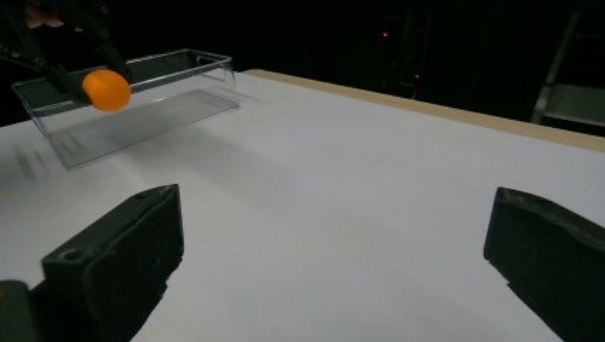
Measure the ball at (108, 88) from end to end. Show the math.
Actual span: about 3.9 cm
Edges: (92, 105), (121, 75)
Span in the image = sqrt((121 - 92)^2 + (105 - 75)^2) = 42 px
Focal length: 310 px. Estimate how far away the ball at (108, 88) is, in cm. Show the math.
Depth = focal length * actual span / span in the image = 310 * 3.9 / 42 = 28.8 cm
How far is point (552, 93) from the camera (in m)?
1.40
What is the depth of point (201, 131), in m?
0.42
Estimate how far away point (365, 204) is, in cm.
27.3
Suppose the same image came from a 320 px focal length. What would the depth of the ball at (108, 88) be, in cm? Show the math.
Depth = focal length * actual span / span in the image = 320 * 3.9 / 42 = 29.7 cm
